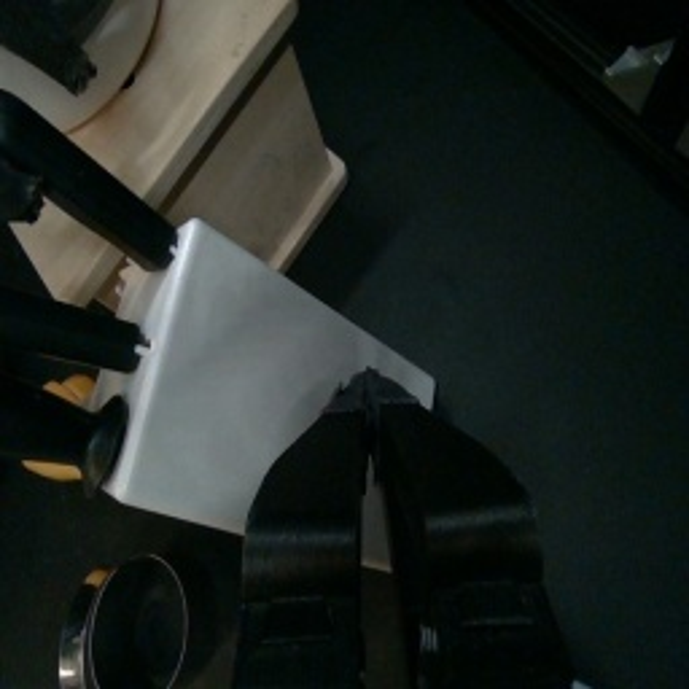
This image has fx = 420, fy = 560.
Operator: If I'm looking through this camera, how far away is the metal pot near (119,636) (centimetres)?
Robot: 21.9 cm
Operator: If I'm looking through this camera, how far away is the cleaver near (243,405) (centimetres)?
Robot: 14.1 cm
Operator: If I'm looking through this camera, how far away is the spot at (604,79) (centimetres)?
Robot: 25.3 cm
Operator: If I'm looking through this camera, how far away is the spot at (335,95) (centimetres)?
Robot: 32.9 cm
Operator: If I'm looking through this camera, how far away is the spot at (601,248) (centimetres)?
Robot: 24.6 cm
